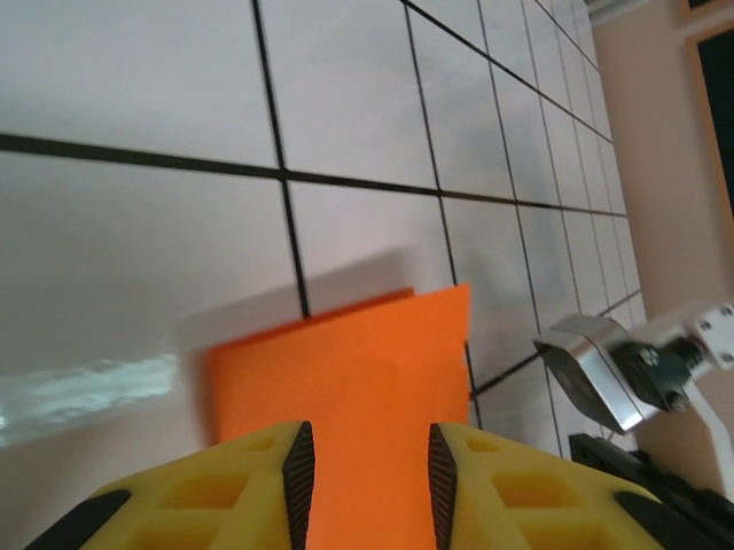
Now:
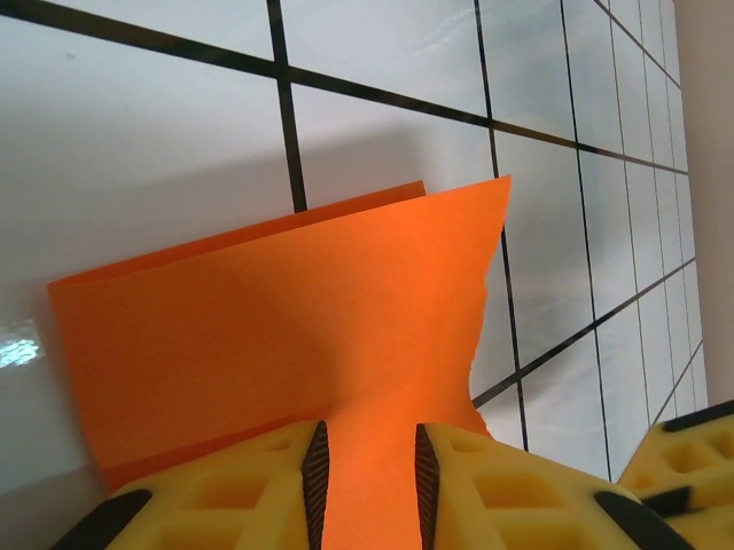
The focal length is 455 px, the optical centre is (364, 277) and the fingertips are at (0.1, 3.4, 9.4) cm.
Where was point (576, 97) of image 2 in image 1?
[512, 163]
